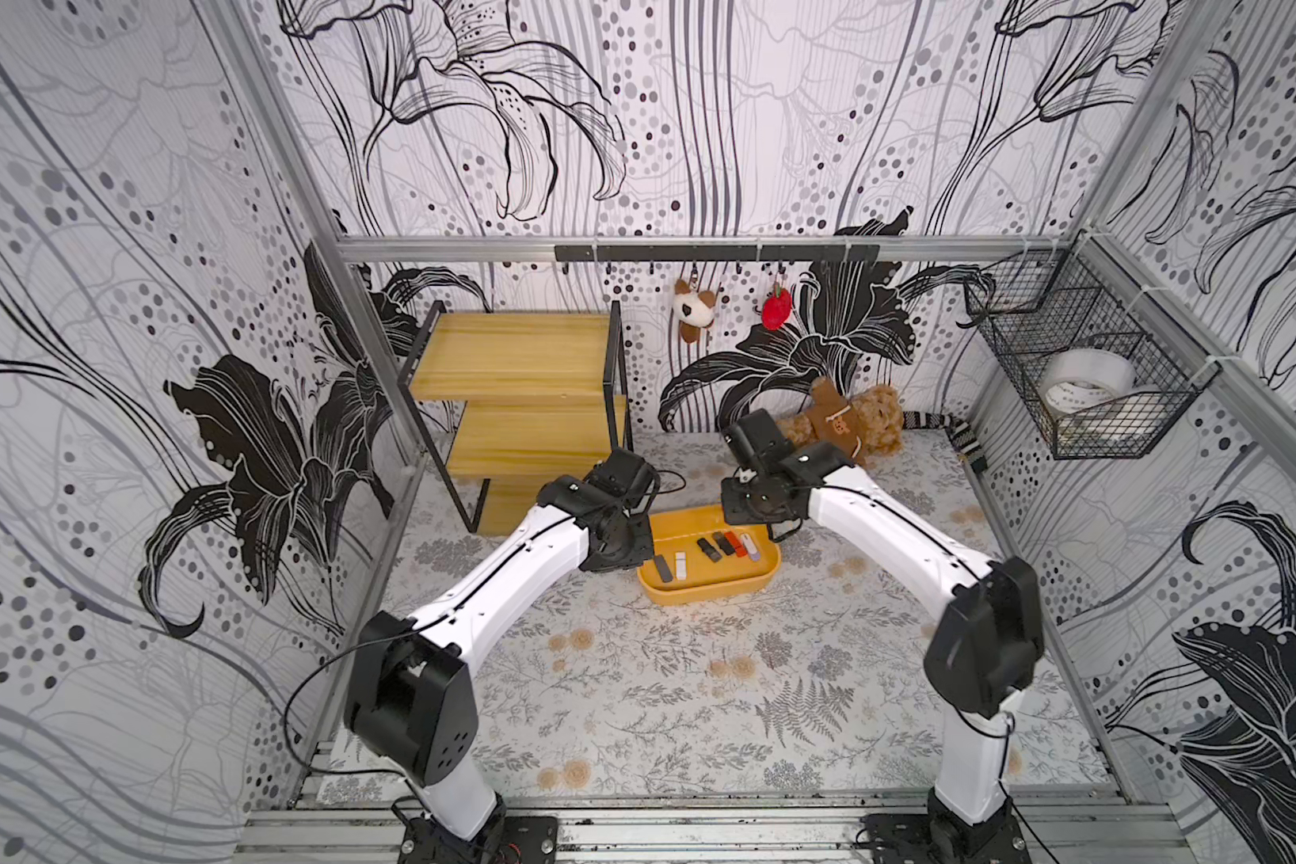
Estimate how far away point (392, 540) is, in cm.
112.6
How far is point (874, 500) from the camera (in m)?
0.585
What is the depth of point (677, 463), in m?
1.189
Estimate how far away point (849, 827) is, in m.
0.771
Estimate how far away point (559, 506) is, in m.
0.587
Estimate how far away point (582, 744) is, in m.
0.839
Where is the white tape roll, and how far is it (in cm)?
(1079, 376), 72.6 cm
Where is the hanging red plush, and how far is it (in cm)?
(775, 308), 96.1 cm
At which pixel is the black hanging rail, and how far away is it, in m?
(794, 253), 0.934 m
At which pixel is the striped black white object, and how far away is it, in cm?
(912, 420), 122.3 cm
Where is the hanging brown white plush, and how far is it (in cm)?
(695, 310), 96.1 cm
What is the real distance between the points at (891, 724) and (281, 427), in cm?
98.5
